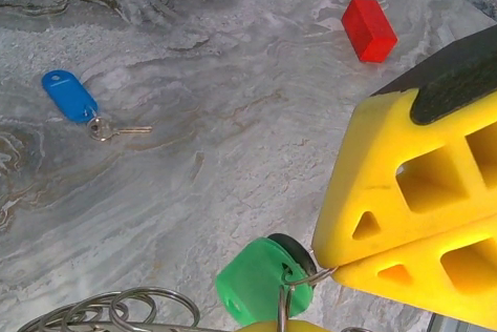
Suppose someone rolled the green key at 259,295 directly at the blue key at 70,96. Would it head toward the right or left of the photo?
left
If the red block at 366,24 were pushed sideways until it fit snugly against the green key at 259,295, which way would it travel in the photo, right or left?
left
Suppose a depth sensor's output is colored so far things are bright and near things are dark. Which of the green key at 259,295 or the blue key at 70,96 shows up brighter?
the blue key
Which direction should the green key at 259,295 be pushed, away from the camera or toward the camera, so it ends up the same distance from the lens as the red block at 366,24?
away from the camera
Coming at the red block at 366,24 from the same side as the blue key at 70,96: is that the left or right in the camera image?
left
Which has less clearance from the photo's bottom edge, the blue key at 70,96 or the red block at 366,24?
the blue key
